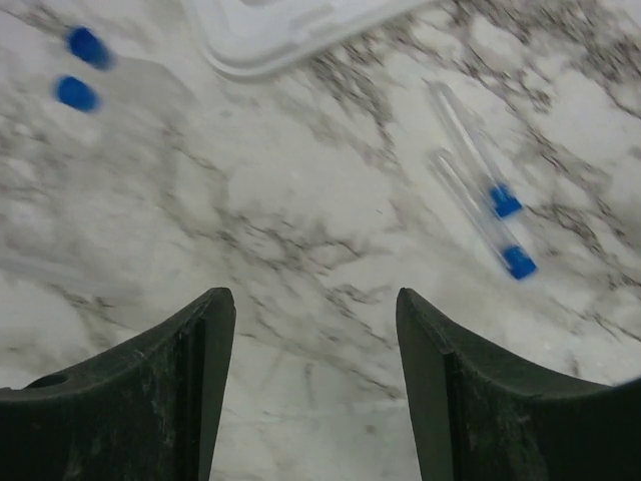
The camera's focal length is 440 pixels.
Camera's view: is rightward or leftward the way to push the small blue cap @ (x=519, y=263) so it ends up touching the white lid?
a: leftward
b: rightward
a
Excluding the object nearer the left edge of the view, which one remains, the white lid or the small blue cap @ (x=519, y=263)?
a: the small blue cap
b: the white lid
a
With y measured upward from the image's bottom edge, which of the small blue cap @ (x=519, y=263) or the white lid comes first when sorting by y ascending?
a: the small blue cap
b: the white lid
a
